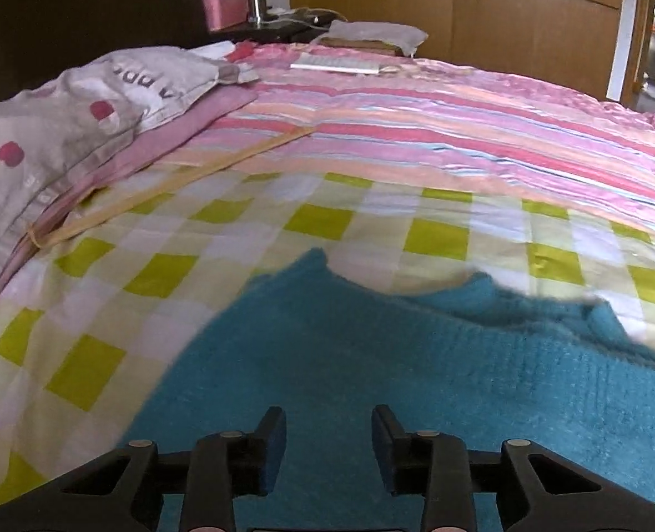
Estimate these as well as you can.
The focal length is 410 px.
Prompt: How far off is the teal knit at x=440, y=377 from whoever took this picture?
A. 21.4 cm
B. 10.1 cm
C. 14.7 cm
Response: A

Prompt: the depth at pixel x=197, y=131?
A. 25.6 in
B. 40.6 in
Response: A

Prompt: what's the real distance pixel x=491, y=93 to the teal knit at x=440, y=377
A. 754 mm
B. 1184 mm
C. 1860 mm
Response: A

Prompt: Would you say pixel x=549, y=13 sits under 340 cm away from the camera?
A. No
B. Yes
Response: B

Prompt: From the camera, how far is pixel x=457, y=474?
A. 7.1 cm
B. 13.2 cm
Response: A

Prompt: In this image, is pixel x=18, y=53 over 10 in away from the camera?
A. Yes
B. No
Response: A

